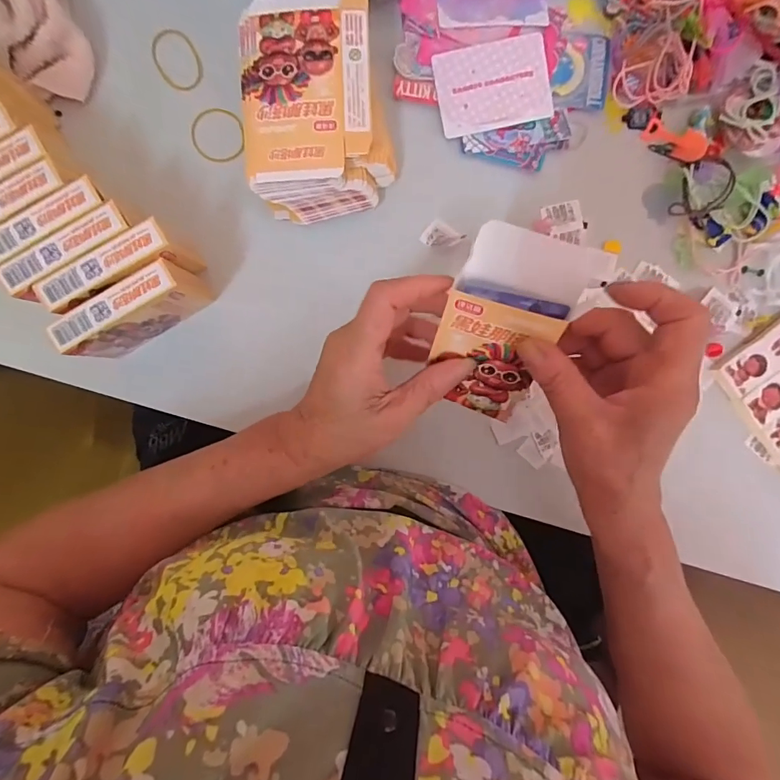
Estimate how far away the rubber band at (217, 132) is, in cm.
34.3
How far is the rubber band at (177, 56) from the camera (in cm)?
34.1
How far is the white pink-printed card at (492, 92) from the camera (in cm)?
33.6
